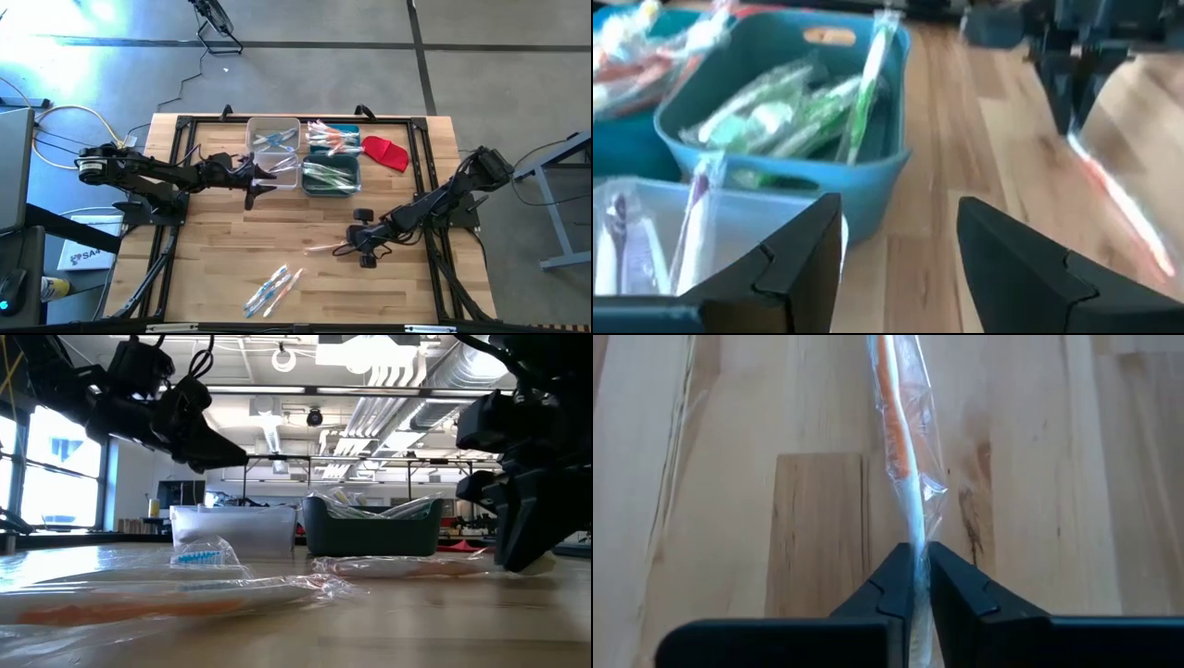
Prompt: how far away is the brush at (1130, 211) from the camera in this shot
Reply in plain English.
Response: About 0.324 meters from the camera.

Prompt: What distance is there between the point at (910, 163) and the point at (1057, 52)? Reply in plain English.
Response: That's roughly 0.153 meters.

Prompt: what depth is the point at (1057, 52) at
Reply in plain English.
Response: Estimated at 0.347 meters.

